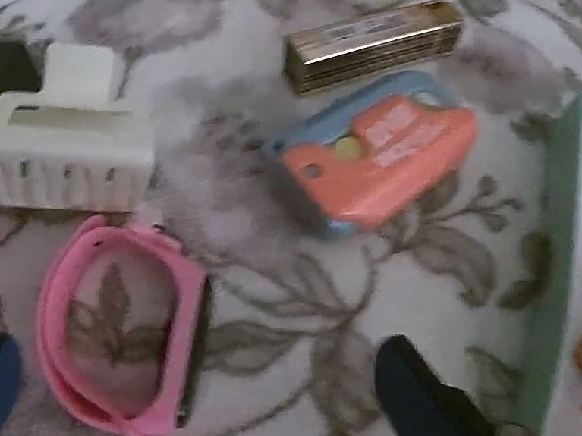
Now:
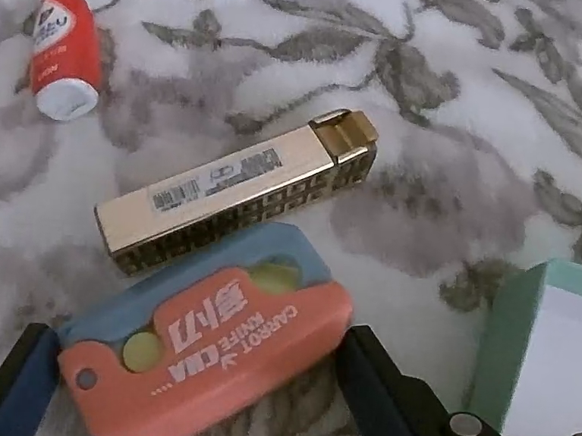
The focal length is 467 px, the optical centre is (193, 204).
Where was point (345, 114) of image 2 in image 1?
[440, 3]
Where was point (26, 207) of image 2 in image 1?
[205, 51]
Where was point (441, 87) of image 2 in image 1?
[495, 3]
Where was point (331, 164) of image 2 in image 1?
[440, 26]
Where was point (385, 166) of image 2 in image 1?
[465, 45]
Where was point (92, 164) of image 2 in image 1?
[257, 26]
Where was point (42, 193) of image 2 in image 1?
[218, 42]
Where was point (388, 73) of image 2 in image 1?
out of view
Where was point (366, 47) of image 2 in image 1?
out of view
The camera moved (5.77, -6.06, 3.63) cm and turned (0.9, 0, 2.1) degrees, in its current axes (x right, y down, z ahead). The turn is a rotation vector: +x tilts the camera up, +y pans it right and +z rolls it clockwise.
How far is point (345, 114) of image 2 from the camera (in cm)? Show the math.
Same point in image 1: (440, 3)
Lens distortion: too large to triangulate
Depth ≈ 12.9 cm
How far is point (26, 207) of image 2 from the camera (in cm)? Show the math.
Same point in image 1: (205, 51)
Lens distortion: too large to triangulate
Depth ≈ 14.7 cm
